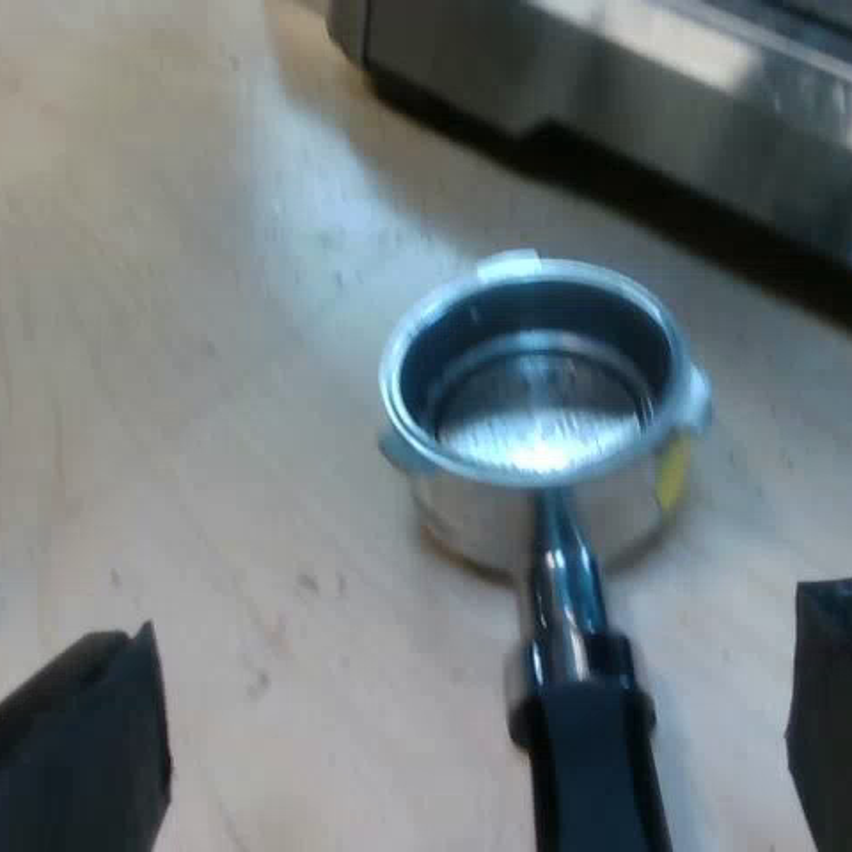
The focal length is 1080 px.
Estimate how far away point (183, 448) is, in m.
0.25
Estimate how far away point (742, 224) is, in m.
0.26
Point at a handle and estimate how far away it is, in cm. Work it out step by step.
Location: (583, 732)
Endpoints: (532, 778), (654, 762)
Apparent size = sqrt((654 - 532)^2 + (778 - 762)^2) = 123 px
Real size: about 2.0 cm
Depth = focal length * real size / apparent size = 1080 * 2.0 / 123 = 17.6 cm
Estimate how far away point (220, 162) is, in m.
0.31
